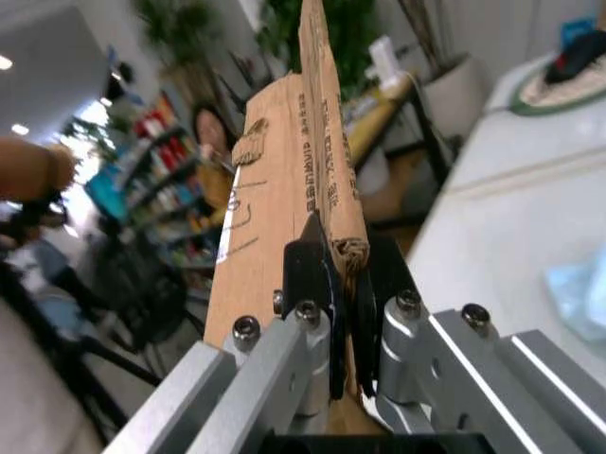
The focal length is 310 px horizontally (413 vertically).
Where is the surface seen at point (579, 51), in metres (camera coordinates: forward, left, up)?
(0.517, -0.475, 0.226)

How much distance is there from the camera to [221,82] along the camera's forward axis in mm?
3297

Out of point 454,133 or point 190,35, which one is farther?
point 190,35

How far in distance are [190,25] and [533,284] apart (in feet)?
11.807

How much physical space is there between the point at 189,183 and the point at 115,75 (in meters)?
2.474

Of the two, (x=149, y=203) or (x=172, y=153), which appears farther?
(x=149, y=203)

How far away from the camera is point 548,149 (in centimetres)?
42.7

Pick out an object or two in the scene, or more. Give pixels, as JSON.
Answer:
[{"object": "cardboard", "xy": [284, 218]}]

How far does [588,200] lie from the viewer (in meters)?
0.333

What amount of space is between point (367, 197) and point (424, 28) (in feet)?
3.417

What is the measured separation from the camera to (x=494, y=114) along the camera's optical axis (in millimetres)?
589

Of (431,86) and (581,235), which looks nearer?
(581,235)

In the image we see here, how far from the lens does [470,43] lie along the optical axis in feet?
6.889

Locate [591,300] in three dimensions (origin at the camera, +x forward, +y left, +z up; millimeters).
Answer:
(255, -245, -45)

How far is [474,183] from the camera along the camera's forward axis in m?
0.473

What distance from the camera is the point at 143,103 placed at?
4072mm

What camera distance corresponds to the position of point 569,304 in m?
0.267

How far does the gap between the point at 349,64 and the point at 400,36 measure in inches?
21.04
